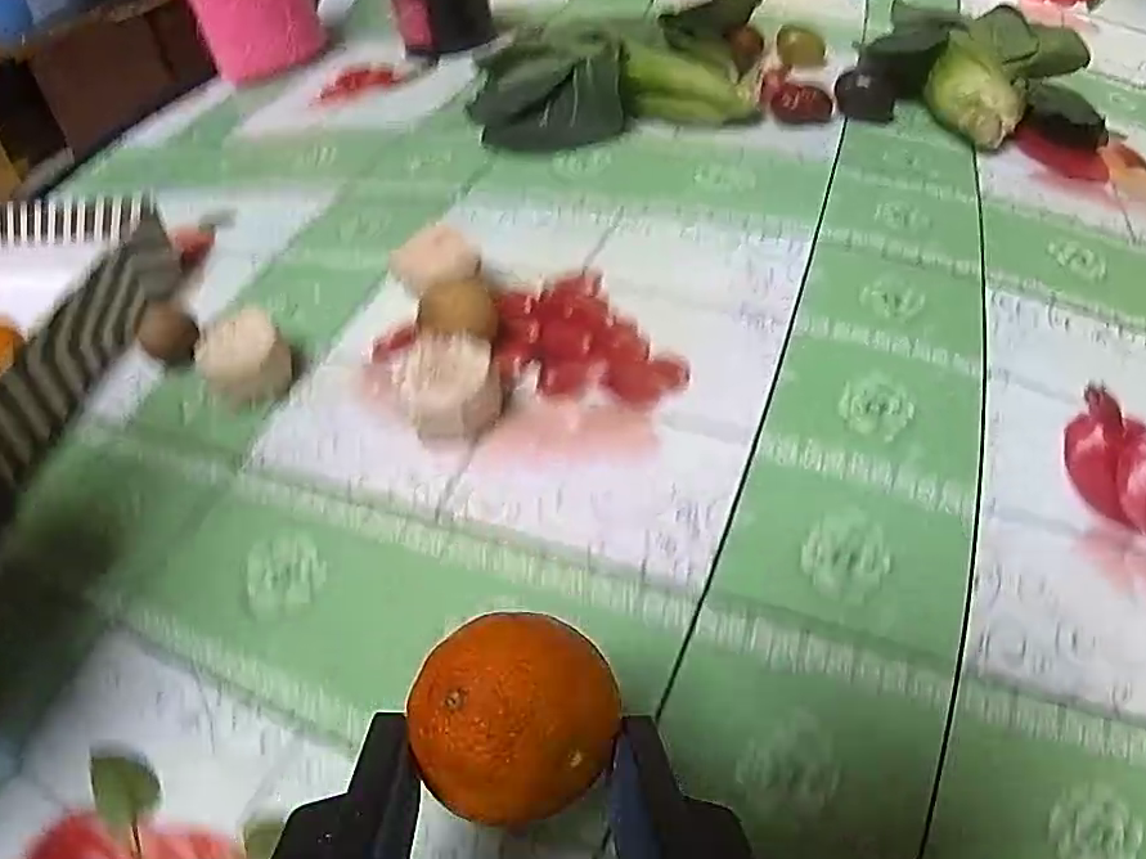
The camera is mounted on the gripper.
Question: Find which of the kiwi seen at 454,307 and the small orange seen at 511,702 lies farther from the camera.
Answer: the kiwi

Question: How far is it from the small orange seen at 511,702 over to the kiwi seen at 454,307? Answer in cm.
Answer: 13.7 centimeters

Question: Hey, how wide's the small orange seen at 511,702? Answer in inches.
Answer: 1.2 inches

